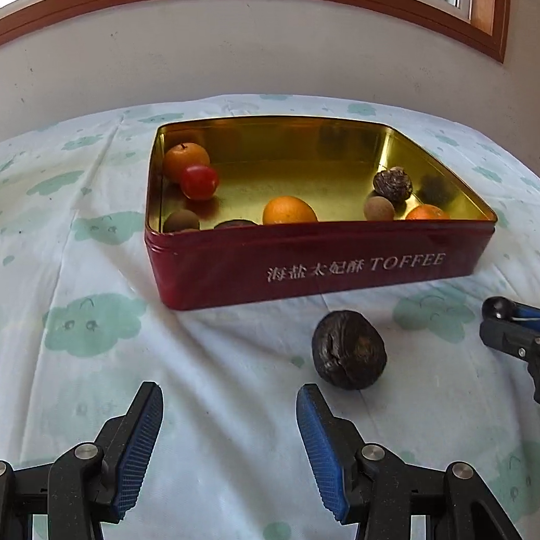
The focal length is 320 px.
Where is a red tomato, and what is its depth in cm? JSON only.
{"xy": [199, 181], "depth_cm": 23.0}
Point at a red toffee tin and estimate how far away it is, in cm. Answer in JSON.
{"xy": [330, 266], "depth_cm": 16.6}
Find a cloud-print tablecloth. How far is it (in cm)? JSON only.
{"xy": [17, 349], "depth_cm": 16.0}
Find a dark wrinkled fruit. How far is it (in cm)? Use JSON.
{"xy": [392, 183], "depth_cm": 23.8}
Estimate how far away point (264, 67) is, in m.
0.521
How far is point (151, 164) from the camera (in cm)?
19.2
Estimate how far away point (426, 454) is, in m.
0.118
